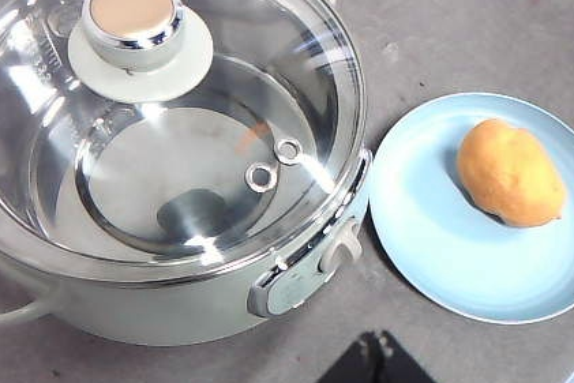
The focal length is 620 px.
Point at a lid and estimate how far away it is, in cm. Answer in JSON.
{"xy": [149, 102], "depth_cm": 31.5}
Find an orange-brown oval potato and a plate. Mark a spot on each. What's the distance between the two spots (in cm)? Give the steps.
Orange-brown oval potato: pixel (509, 175), depth: about 46.5 cm
Plate: pixel (488, 270), depth: about 47.9 cm
Offset across the image: about 7.4 cm
Depth offset = 47.9 - 46.5 = 1.4 cm
Distance = sqrt(offset across the image^2 + depth offset^2) = sqrt(7.4^2 + 1.4^2) = 7.5 cm
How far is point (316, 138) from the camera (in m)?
0.41
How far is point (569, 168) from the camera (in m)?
0.52
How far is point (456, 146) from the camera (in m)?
0.52
